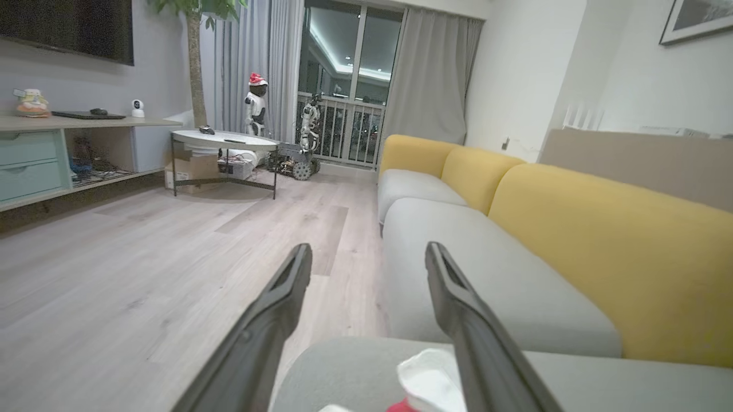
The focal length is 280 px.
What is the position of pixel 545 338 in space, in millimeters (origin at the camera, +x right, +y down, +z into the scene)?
(418, 311, 659)

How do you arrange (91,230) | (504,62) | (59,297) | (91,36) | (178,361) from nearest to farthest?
(178,361)
(59,297)
(91,230)
(91,36)
(504,62)

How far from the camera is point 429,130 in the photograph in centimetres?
340.1

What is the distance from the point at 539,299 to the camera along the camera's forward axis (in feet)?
2.486

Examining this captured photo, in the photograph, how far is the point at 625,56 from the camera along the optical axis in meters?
1.618

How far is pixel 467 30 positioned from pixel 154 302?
3815 mm

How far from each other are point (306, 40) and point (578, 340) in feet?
13.348

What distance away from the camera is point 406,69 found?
3414mm

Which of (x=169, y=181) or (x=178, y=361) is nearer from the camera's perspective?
(x=178, y=361)

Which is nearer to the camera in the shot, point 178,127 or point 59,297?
point 59,297

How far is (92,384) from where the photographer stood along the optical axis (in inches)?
27.16

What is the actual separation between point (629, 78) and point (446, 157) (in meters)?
1.390

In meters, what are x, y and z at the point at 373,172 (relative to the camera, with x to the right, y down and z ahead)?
(0.095, -0.433, 3.795)

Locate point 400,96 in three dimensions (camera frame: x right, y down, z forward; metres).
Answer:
(0.423, -1.322, 3.486)

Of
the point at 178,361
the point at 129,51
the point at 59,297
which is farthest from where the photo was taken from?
the point at 129,51

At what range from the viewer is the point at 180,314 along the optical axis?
982 millimetres

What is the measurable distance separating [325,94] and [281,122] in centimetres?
71.0

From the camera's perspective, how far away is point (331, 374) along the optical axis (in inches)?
17.75

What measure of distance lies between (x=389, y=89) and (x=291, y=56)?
1.240 m

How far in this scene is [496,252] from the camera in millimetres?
1018

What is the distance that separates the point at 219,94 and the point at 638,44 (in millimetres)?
3618

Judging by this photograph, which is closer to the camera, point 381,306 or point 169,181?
point 381,306

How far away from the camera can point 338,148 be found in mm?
3897
